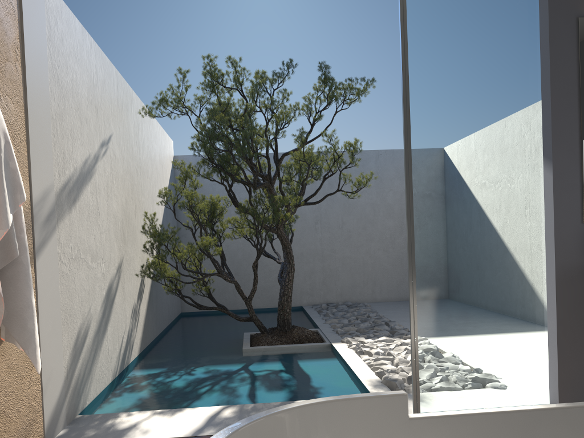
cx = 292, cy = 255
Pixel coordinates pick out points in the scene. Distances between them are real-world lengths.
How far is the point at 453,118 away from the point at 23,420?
3.09m

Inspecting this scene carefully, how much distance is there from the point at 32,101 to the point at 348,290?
6769mm

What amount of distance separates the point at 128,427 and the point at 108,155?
8.37ft

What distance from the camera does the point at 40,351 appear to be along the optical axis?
303 cm

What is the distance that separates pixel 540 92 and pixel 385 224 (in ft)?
19.4

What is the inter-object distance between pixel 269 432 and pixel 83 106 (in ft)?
11.6

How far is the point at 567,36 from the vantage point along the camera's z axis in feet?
10.2

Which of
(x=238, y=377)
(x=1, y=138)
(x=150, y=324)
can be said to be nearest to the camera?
(x=1, y=138)

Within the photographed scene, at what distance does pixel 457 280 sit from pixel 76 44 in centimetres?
335

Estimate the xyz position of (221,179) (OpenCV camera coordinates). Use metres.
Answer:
(-0.74, -0.80, 5.30)

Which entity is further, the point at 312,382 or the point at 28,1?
the point at 312,382

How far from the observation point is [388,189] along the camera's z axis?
359 inches

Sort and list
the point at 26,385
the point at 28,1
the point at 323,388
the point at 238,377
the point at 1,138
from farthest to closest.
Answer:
1. the point at 238,377
2. the point at 323,388
3. the point at 28,1
4. the point at 26,385
5. the point at 1,138

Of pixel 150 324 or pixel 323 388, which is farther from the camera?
pixel 150 324

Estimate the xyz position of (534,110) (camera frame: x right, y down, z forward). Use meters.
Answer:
(1.55, -0.93, 3.23)

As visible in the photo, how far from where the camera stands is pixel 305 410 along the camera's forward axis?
1424 mm

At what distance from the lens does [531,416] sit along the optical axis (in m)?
1.52

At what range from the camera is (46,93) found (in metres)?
3.28

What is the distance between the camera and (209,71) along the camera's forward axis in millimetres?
5420

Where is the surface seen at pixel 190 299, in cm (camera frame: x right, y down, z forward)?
(-123, 53, 611)

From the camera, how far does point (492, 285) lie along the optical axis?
3240mm

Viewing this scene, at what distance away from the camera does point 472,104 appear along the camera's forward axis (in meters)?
3.20

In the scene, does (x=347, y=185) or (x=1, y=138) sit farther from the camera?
(x=347, y=185)
